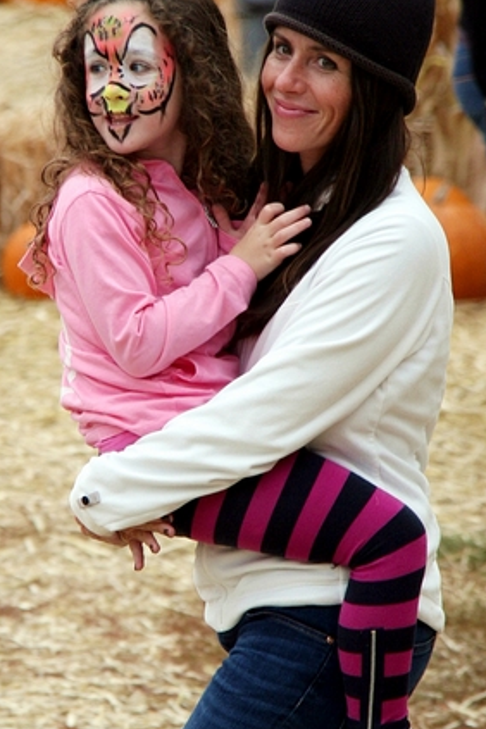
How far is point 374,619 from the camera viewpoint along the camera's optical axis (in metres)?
3.46

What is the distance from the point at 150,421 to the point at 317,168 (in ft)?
1.41

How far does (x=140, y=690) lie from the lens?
21.0ft

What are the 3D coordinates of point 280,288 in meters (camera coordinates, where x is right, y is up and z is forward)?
(0.05, 0.10, 3.69)

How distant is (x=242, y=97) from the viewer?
159 inches

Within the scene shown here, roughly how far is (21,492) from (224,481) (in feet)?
16.7

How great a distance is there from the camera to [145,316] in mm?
3559

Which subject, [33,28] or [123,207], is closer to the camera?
[123,207]

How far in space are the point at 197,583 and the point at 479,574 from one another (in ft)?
11.7

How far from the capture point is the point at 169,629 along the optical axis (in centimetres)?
696

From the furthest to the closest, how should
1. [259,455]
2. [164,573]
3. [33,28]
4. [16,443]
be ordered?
[33,28] → [16,443] → [164,573] → [259,455]

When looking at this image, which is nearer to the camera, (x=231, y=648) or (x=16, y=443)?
(x=231, y=648)

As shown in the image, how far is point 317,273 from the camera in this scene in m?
3.55

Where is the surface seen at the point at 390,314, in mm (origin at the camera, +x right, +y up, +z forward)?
(189, 64, 3441)

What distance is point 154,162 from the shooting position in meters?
3.84

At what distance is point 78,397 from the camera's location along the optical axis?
12.3 ft

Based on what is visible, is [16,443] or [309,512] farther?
[16,443]

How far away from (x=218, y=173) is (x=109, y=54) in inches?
9.7

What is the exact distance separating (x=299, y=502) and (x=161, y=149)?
0.69 meters

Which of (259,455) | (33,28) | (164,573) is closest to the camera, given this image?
(259,455)

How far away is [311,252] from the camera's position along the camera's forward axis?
3.62 metres

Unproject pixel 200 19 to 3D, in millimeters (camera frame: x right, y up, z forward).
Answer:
(-61, 500, 3896)

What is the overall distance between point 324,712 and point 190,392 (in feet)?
1.57
